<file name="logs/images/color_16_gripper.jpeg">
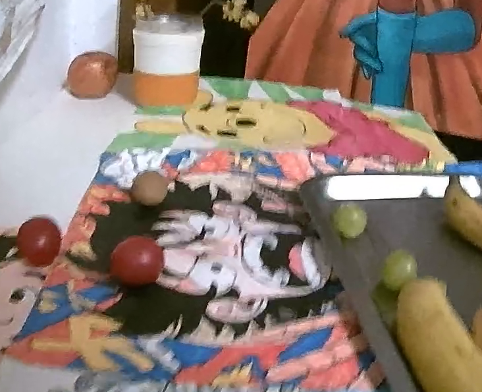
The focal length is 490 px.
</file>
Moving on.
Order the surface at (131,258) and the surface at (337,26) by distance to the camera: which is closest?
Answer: The surface at (131,258).
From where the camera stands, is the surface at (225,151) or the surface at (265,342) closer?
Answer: It's the surface at (265,342).
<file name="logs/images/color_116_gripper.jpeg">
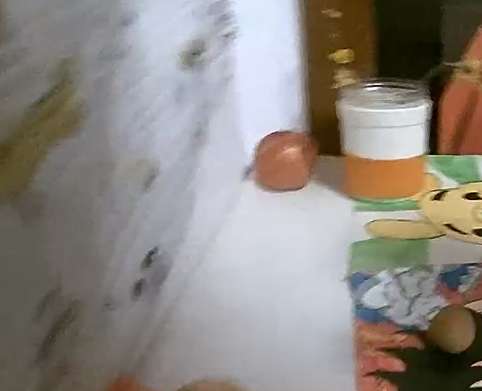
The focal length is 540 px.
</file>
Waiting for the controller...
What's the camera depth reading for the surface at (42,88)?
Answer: 18.3 cm from the camera.
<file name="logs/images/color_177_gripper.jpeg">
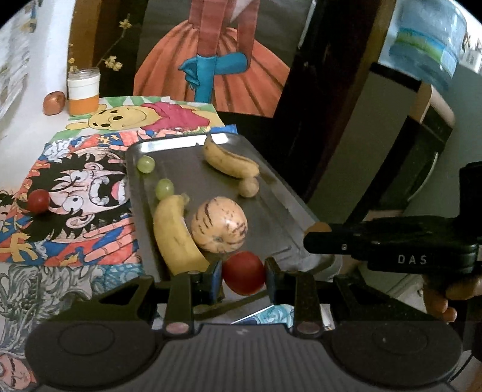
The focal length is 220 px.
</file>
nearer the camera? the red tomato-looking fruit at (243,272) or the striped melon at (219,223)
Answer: It looks like the red tomato-looking fruit is nearer.
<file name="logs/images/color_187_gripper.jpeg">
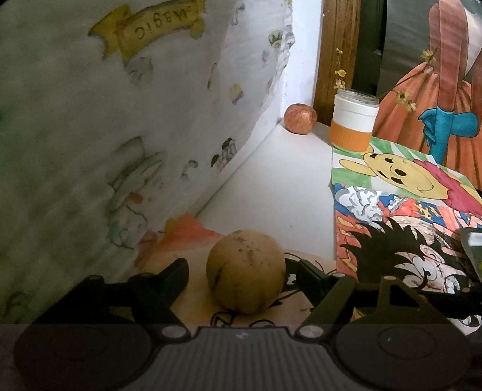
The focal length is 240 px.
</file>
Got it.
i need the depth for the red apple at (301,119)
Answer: Maybe 41.9 cm.
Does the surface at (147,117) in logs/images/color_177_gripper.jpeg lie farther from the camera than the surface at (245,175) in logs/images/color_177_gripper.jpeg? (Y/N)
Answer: Y
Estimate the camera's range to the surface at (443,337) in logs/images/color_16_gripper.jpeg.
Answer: I'd say 23.0 cm.
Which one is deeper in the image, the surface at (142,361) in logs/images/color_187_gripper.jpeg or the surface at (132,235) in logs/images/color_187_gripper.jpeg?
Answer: Looks like the surface at (132,235) in logs/images/color_187_gripper.jpeg.
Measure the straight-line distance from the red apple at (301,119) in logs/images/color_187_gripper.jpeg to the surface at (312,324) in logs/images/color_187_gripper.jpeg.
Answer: Around 41.2 cm, point to point.
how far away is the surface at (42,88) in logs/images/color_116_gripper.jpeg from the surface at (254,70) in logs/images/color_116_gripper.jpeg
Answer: Roughly 43.3 cm.
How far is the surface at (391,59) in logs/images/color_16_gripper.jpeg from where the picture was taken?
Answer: About 87.1 cm.
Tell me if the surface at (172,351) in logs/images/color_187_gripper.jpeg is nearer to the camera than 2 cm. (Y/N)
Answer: N
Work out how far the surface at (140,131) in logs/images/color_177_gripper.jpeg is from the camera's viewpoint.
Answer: Its depth is about 35.6 cm.
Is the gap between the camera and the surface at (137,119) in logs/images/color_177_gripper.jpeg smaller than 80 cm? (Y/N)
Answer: Y
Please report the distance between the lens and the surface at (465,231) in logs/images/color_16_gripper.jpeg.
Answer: Its depth is about 36.2 cm.
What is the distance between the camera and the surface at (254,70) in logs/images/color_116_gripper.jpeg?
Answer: 59.6 cm, roughly.
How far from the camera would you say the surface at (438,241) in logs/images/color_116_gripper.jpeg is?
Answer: About 41.7 cm.
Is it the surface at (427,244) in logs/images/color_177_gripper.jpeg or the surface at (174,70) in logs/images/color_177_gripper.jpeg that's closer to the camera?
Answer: The surface at (427,244) in logs/images/color_177_gripper.jpeg is nearer the lens.
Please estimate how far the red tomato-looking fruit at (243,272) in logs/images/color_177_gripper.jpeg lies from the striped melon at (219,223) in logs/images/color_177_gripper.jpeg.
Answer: approx 6.7 cm
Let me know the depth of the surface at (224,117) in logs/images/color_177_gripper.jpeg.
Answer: About 87.5 cm from the camera.
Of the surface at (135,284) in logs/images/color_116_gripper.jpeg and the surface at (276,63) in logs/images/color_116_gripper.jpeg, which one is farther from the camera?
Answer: Looks like the surface at (276,63) in logs/images/color_116_gripper.jpeg.
